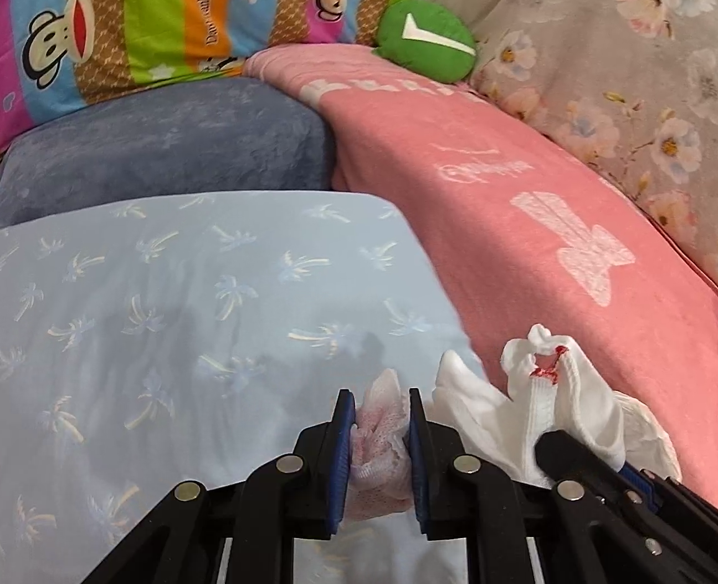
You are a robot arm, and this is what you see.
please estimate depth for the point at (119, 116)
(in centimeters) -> 53.4 centimeters
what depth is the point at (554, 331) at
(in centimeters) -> 39.4 centimeters
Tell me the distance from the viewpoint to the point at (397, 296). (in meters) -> 0.352 meters
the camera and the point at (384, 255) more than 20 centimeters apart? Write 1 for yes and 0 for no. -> 1
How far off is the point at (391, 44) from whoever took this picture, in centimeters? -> 92.2 centimeters
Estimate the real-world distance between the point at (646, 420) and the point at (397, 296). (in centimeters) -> 36.9 centimeters
